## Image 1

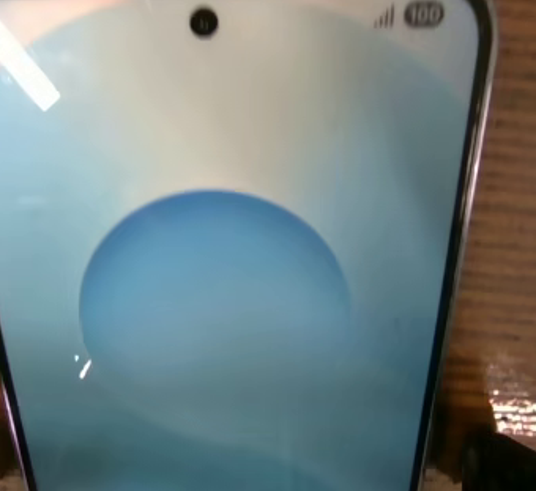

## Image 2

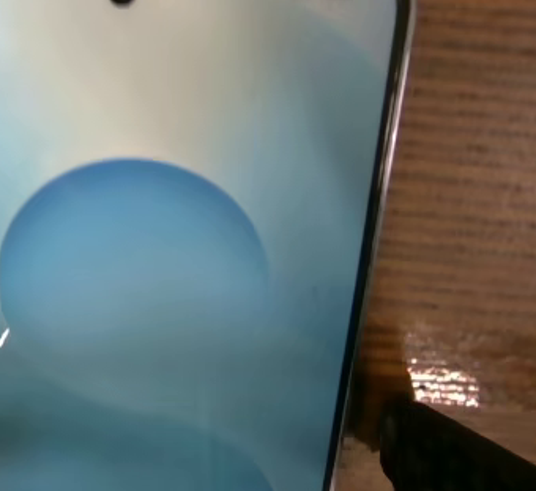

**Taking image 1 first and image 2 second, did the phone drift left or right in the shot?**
Left.

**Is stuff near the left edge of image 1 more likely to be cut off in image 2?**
Yes.

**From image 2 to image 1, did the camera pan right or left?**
Left.

